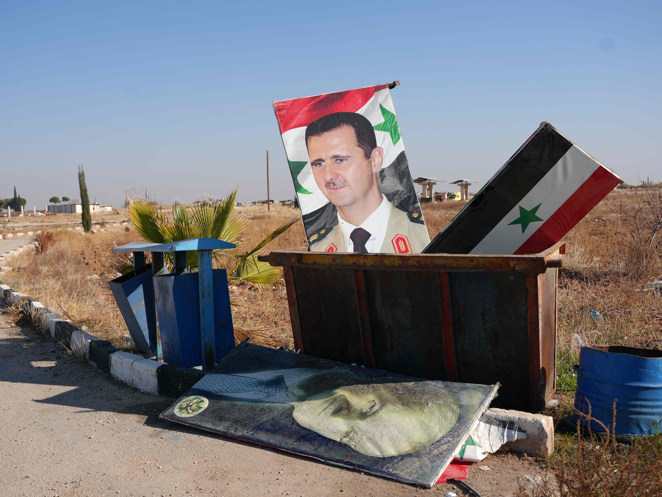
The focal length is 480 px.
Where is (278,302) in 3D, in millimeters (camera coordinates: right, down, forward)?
(-943, 971, 8709)

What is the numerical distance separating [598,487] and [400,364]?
1.93 meters

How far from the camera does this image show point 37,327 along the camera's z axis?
765cm

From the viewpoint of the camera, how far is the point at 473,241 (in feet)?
15.3

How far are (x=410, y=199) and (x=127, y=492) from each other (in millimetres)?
4843

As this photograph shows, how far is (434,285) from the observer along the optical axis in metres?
3.75

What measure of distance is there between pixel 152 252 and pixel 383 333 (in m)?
2.75

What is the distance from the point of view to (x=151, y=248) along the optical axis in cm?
509

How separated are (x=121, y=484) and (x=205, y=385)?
4.23 ft

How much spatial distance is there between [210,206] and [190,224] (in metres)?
0.40

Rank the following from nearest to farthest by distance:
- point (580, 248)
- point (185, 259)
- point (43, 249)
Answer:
1. point (185, 259)
2. point (580, 248)
3. point (43, 249)

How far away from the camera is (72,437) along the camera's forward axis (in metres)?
3.79

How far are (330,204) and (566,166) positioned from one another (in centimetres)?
318

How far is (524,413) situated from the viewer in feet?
10.8

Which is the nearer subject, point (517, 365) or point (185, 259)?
point (517, 365)

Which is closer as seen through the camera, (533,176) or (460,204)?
(533,176)

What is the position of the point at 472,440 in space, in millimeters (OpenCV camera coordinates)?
(956, 1294, 3239)

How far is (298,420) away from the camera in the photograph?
3.64m

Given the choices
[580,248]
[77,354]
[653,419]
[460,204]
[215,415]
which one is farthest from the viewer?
[460,204]

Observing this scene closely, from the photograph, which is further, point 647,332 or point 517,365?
point 647,332

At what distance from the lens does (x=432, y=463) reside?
2967 millimetres

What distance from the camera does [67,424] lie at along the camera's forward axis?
160 inches

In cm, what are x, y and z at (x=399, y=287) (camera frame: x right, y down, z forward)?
(56, 32, 394)
